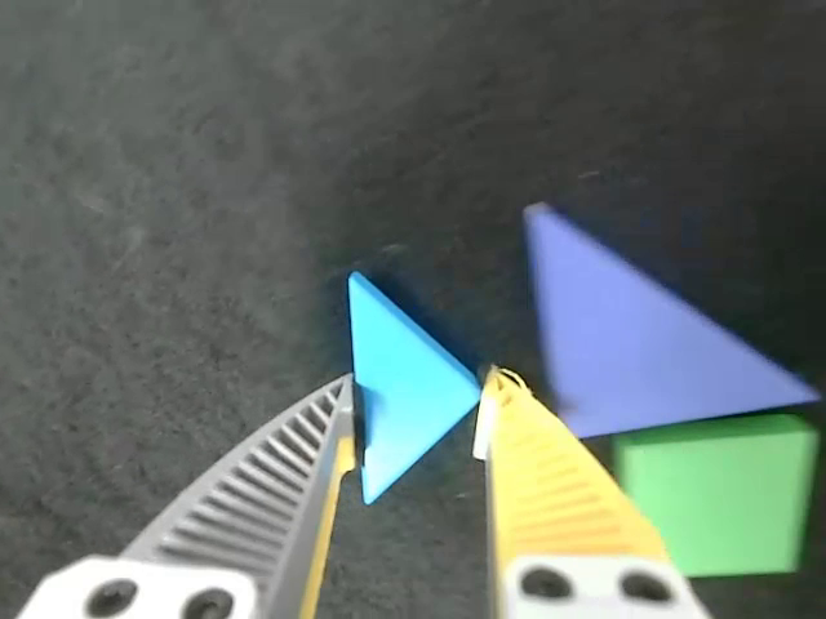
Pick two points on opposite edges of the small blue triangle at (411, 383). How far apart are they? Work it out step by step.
Physical size: about 2.5 cm
Edge pixels: (355, 388), (476, 378)
Size in the image = sqrt((476 - 355)^2 + (388 - 378)^2) = 121 px
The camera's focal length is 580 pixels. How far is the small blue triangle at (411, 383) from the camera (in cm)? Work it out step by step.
Distance = focal length * physical size / size in the image = 580 * 2.5 / 121 = 12.0 cm
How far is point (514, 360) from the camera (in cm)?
12.6
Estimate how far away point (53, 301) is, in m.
0.131
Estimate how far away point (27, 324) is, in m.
0.133
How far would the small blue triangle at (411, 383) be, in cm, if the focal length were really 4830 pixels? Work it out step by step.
Distance = focal length * physical size / size in the image = 4830 * 2.5 / 121 = 99.8 cm
